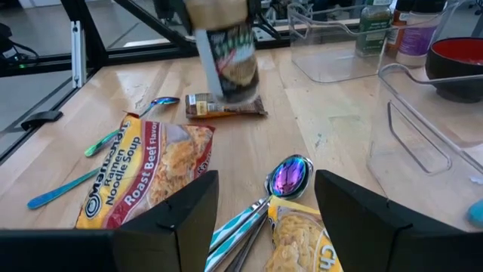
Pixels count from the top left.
In a straight line, how far is the dark label seen at (229,57) from the fingertips?
A) 9 cm
B) 16 cm
-> B)
How far left or right of the fingertips is the iridescent spoon seen at (290,175)?
A) left 4 cm
B) right 4 cm
-> B)
How far forward of the tool tip is the iridescent spoon seen at (290,175), along the tool axis?
A) 12 cm
B) 8 cm
-> A)
